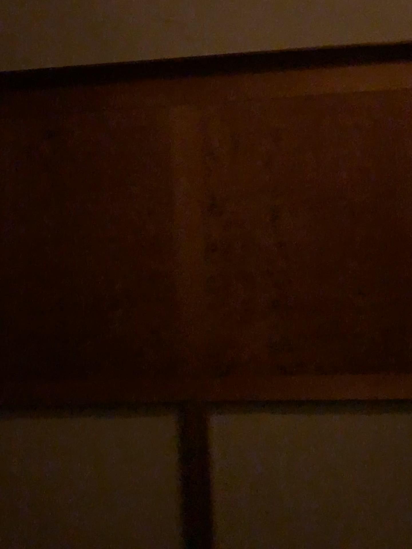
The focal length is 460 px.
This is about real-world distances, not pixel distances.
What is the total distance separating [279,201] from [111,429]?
3.80 ft

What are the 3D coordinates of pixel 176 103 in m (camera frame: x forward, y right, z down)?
(1.85, -0.12, -0.67)

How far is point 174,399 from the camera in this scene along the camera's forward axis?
73.1 inches

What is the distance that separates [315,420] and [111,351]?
0.87 meters

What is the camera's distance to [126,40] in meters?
1.88

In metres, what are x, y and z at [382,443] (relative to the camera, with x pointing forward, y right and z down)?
(1.83, 0.71, 0.71)

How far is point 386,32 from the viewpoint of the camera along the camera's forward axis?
1814 mm

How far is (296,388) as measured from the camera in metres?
1.82

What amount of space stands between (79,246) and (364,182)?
118 centimetres

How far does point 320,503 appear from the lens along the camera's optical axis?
185 centimetres

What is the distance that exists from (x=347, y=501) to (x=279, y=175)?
1.34 m

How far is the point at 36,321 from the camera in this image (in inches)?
74.0

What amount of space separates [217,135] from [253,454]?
130cm

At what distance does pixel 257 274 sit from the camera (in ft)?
6.01

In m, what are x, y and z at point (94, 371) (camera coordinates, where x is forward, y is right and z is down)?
(1.87, -0.45, 0.42)

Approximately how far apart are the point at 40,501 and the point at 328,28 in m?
2.28

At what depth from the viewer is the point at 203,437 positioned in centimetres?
187

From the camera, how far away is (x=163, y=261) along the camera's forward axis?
6.07ft
